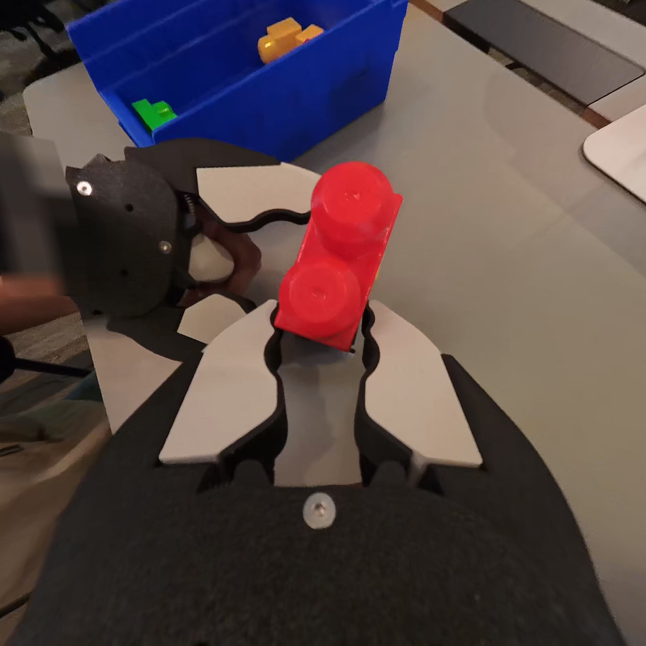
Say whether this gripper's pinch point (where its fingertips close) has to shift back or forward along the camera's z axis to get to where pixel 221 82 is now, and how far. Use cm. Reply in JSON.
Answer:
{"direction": "forward", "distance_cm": 23.8}

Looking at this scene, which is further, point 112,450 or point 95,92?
point 95,92

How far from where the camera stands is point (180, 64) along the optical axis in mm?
343

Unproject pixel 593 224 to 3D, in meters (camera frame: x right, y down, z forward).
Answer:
(0.262, -0.095, 0.262)

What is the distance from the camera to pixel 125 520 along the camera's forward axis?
0.167 feet

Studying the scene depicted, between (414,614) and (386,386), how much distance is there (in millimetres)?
48

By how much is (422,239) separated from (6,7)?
80.86 inches

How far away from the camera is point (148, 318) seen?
13.4 centimetres

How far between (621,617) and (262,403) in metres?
0.28

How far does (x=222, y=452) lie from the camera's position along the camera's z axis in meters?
0.06

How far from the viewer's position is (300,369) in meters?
0.24

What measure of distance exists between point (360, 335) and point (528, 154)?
27.8cm

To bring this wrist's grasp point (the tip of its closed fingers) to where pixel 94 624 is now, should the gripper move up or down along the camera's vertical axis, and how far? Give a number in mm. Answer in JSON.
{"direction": "down", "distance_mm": 51}

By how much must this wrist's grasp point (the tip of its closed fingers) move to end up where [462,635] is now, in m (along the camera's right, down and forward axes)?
(0.019, 0.052, -0.107)

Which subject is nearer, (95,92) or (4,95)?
(95,92)

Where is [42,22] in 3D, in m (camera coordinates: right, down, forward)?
(-1.369, -1.471, 1.324)

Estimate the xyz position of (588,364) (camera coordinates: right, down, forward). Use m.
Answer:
(0.216, 0.034, 0.221)

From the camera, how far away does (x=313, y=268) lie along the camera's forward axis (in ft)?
0.28

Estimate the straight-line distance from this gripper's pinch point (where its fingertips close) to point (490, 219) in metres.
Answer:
0.23

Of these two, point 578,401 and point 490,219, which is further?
point 490,219

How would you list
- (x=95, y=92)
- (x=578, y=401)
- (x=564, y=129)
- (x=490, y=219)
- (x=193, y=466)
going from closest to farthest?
(x=193, y=466) → (x=578, y=401) → (x=490, y=219) → (x=564, y=129) → (x=95, y=92)

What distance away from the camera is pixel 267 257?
0.933 feet

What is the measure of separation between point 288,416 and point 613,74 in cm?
54.2

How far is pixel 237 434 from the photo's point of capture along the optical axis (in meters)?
0.07

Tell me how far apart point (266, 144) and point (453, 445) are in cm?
31.9

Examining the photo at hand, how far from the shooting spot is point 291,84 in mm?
249

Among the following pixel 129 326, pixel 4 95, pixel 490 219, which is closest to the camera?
pixel 129 326
